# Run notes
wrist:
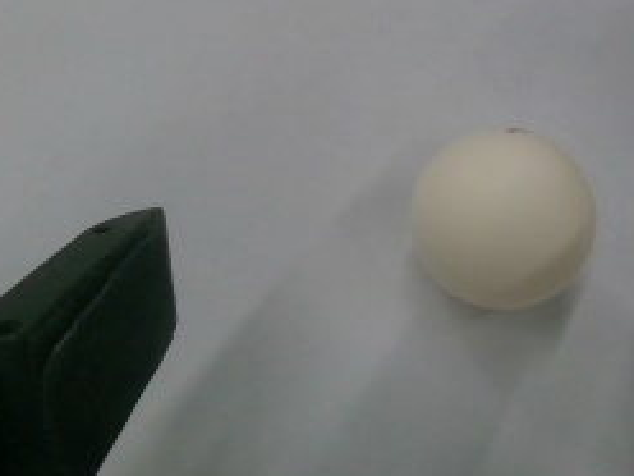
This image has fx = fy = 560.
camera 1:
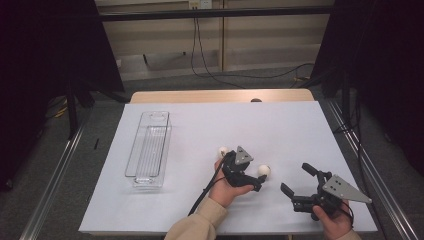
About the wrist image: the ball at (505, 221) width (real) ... 0.038 m
